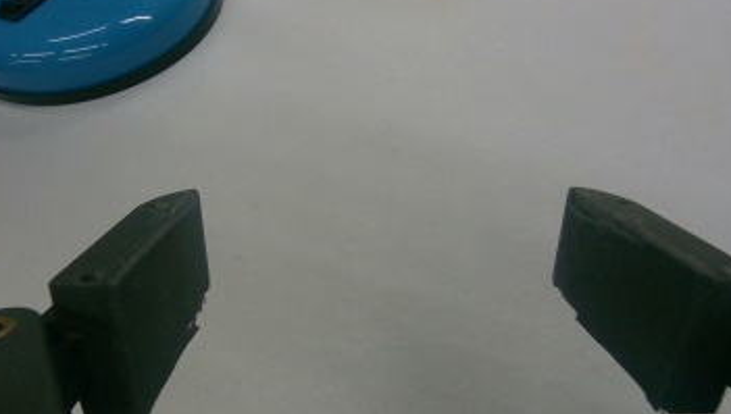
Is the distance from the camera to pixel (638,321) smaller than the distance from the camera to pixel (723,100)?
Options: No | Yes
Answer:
Yes
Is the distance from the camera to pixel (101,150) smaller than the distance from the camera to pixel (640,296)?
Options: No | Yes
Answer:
No
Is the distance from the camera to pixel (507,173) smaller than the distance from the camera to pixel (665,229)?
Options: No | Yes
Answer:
No
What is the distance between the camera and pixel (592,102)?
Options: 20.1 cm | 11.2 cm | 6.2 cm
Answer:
20.1 cm
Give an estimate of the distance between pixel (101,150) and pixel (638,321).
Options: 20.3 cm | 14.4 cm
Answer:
20.3 cm
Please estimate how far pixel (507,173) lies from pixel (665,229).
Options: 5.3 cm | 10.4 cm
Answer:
10.4 cm
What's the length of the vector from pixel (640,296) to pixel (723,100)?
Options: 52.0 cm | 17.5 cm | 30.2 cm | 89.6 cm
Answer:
17.5 cm
